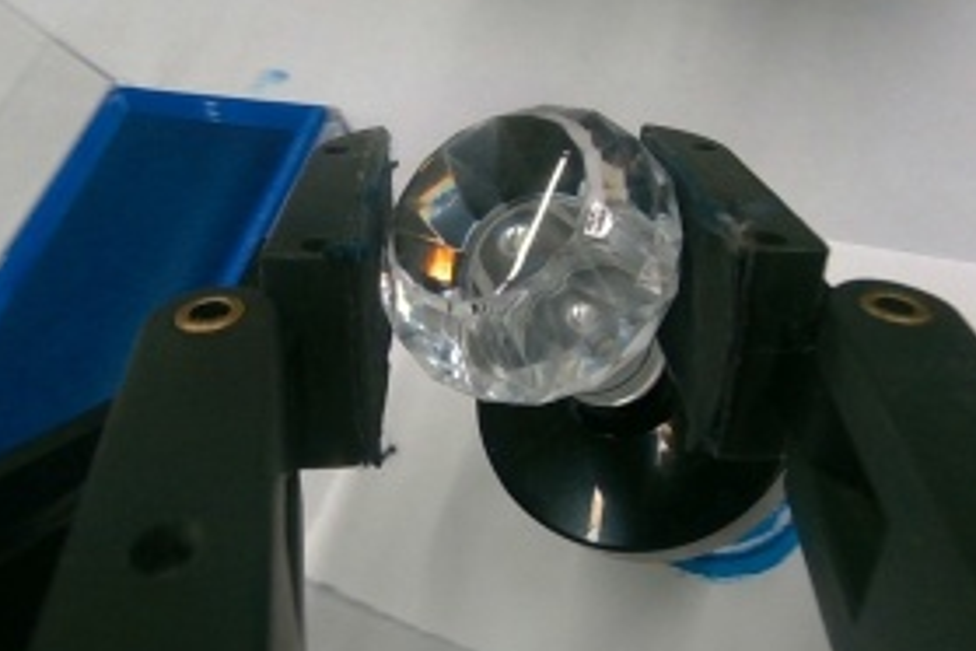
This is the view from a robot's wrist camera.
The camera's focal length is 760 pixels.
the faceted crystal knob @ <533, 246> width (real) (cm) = 3
